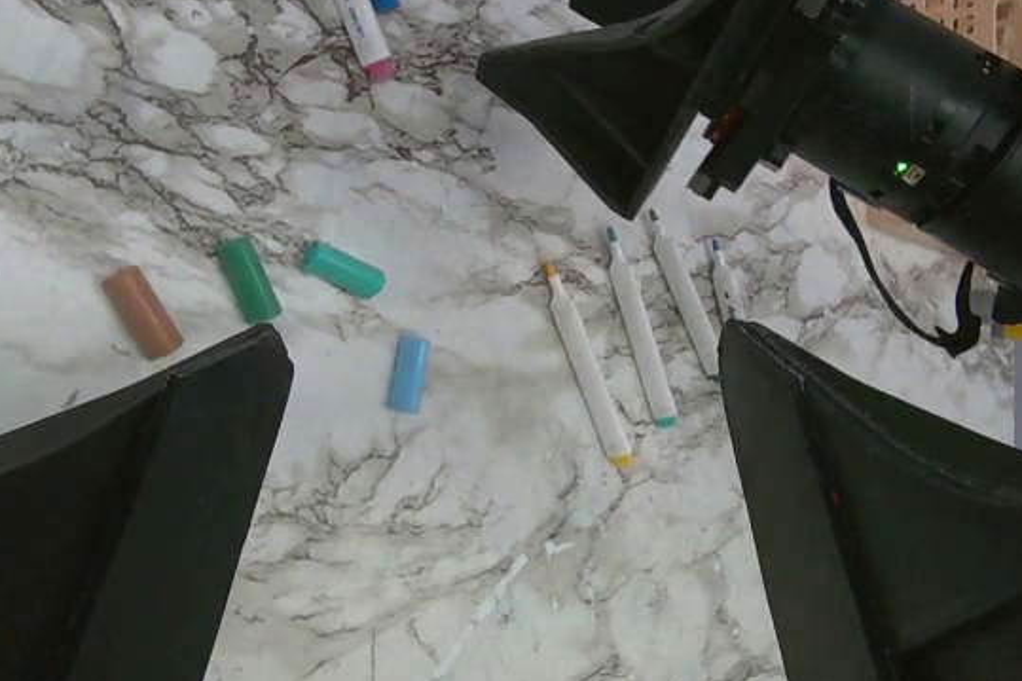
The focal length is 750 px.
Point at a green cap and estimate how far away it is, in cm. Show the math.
Position in the image: (330, 264)
Endpoints: (305, 252), (380, 289)
Size in pixels = sqrt((380 - 305)^2 + (289 - 252)^2) = 84 px
Real size: about 3.2 cm
Depth = focal length * real size / size in pixels = 750 * 3.2 / 84 = 28.6 cm
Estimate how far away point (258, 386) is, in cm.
13.3
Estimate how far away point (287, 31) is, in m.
0.281
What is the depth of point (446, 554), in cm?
31.5
